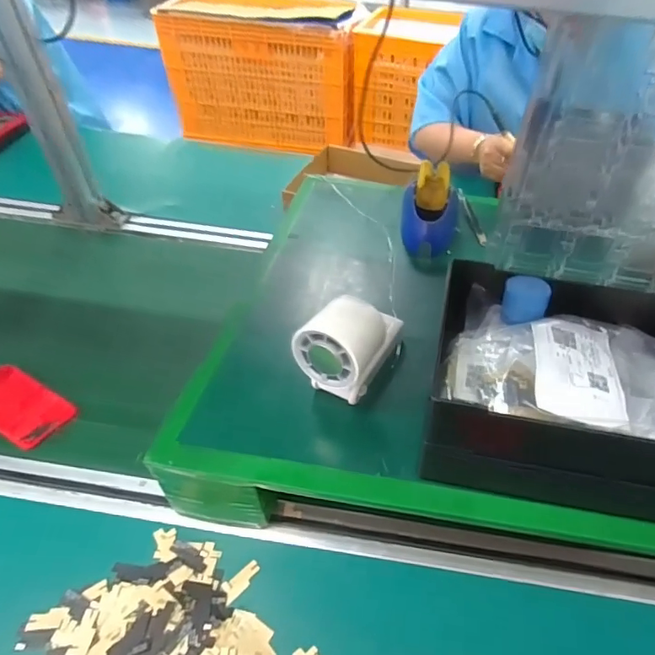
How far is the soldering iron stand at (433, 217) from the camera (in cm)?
60.5
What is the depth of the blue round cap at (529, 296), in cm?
41.7
